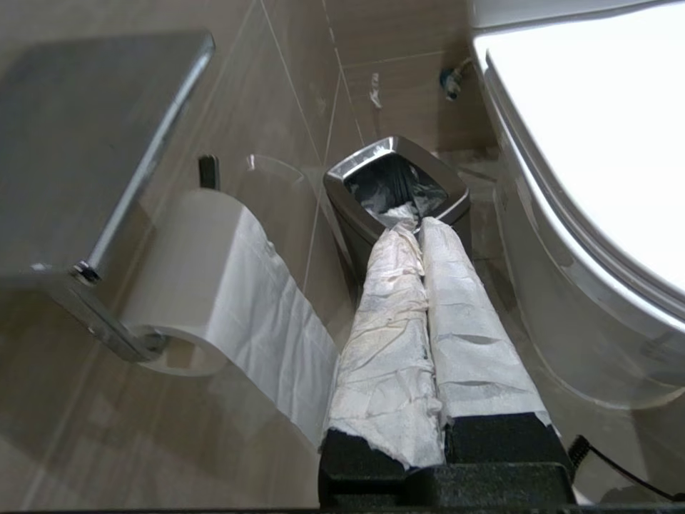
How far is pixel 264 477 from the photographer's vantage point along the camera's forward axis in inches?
19.50

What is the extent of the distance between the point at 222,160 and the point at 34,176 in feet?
0.93

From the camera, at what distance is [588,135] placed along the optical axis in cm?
46.8

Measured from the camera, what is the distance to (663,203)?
393 mm

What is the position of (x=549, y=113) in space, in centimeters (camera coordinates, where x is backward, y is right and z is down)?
(-50.6, 23.1, -16.0)

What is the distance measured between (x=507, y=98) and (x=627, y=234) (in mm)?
249

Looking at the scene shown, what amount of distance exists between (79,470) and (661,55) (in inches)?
26.81

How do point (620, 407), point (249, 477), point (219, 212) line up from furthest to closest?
point (620, 407), point (249, 477), point (219, 212)

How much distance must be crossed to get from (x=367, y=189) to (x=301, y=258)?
21.6cm

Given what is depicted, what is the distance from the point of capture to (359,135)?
45.19 inches

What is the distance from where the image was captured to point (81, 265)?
157mm

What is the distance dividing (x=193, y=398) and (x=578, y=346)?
515 mm

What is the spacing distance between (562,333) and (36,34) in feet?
2.19

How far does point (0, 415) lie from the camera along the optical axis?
23.2 cm

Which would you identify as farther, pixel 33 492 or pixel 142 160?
pixel 33 492

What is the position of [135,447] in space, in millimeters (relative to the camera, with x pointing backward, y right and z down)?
(-317, -138, 127)

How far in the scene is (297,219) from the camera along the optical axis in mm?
667

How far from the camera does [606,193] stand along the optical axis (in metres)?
0.42

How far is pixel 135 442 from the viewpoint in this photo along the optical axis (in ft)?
1.04

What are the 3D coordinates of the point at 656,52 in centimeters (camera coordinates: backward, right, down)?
(-52.6, 37.2, -24.3)

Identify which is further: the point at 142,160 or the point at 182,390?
the point at 182,390

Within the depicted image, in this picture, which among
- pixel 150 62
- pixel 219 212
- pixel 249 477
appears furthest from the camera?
pixel 249 477
